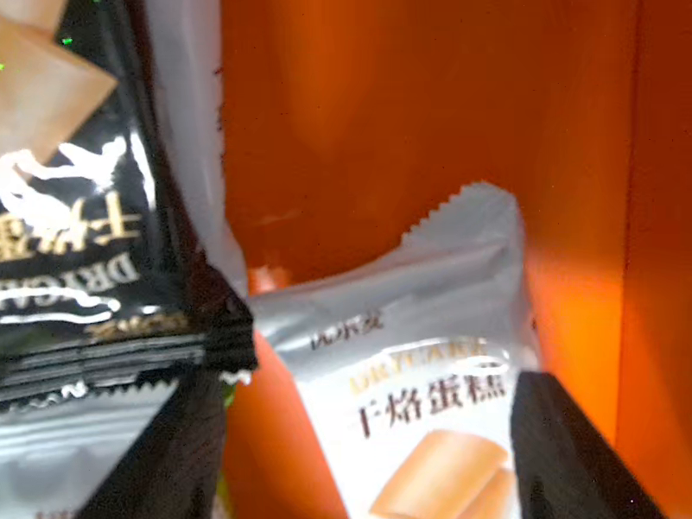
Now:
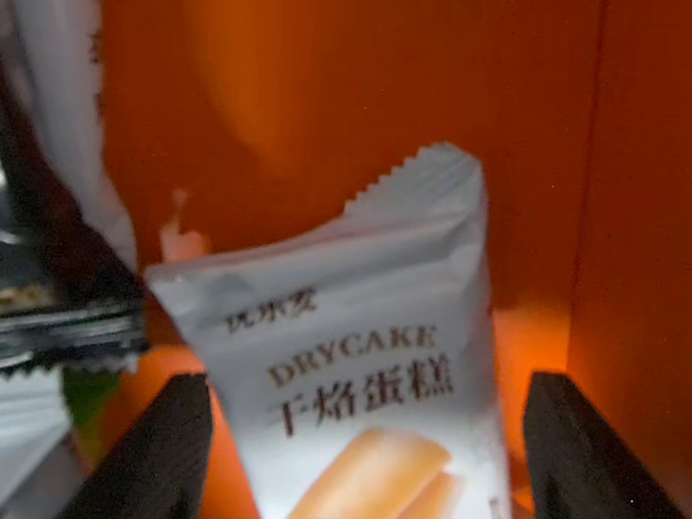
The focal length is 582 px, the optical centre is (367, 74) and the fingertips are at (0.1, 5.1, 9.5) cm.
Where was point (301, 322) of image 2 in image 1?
[372, 338]
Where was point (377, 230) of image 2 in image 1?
[430, 257]
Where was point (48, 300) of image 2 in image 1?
[186, 323]
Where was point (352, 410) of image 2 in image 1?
[418, 414]
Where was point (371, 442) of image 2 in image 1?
[436, 442]
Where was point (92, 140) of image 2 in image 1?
[217, 192]
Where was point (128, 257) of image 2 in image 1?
[240, 287]
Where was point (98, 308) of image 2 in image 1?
[219, 331]
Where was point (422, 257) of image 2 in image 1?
[470, 280]
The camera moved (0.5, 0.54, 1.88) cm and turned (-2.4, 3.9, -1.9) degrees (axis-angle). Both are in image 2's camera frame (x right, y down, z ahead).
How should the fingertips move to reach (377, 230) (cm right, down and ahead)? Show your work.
Same point in image 1: (430, 257)
Lens distortion: small
Corrected for the turn = (430, 257) rotated by (2.4, -3.9, 1.9) degrees = (384, 231)
Disparity in x = 384 - 377 = 7 px, too small to triangulate
Depth ≈ 9.7 cm
Right of the camera ≈ 0.2 cm
Down from the camera ≈ 2.4 cm
Offset = (right, down, depth) - fingertips = (0.2, 2.4, 9.7) - (0.1, 5.1, 9.5) = (0.1, -2.7, 0.2) cm
Between the fingers? no
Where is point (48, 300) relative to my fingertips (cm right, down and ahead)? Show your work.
Same point in image 1: (186, 323)
Lens distortion: small
Corrected for the turn = (186, 323) rotated by (2.4, -3.9, 1.9) degrees = (137, 293)
Disparity in x = 137 - 48 = 89 px
Pixels from centre = 137 - 367 = -230 px
Depth = (focal length * move right - pixels from centre * move ahead) / disparity = (582 * 0.5 - (-230) * 1.88) / 89 = (291 - (-432.4)) / 89 = 723.4 / 89 = 8.1 cm
Right of the camera ≈ -4.5 cm
Down from the camera ≈ 2.9 cm
Offset = (right, down, depth) - fingertips = (-4.5, 2.9, 8.1) - (0.1, 5.1, 9.5) = (-4.6, -2.2, -1.4) cm
Between the fingers? no
